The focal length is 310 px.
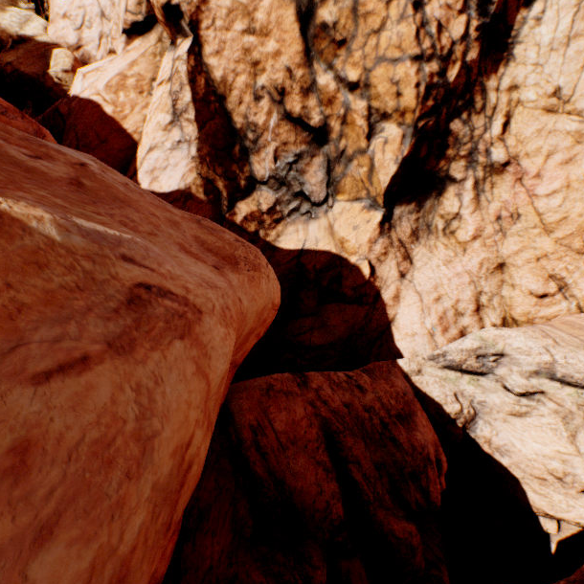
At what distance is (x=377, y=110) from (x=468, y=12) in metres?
4.33

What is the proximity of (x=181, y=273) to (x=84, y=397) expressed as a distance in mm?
2064

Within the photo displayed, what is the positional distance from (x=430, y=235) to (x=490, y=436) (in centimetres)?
903

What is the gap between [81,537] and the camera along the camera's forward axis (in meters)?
1.65

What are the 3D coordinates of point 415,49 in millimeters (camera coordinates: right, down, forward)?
(4553, -8965, 11419)

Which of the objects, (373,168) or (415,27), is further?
(373,168)

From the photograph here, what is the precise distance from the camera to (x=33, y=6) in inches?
1293

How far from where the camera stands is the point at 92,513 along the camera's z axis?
1711 millimetres

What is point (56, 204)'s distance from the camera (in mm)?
2850

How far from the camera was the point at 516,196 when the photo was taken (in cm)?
1342

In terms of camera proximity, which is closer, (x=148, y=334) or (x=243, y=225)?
(x=148, y=334)

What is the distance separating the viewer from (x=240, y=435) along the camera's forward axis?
8.27 m

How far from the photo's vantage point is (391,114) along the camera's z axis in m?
12.8

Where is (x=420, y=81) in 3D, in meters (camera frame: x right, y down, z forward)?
(4.91, -7.99, 11.73)

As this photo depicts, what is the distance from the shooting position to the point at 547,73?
41.2 feet

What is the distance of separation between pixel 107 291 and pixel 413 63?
14.0 metres

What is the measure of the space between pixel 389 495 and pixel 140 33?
26055 millimetres

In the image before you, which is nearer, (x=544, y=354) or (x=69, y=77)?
(x=544, y=354)

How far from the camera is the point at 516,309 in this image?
13.7 metres

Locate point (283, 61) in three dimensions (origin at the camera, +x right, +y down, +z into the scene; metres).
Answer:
(-0.36, -10.25, 13.82)

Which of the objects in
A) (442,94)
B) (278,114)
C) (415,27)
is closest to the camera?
(415,27)

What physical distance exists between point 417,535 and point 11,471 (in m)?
9.36

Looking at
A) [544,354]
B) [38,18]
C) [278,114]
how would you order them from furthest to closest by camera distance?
[38,18], [278,114], [544,354]
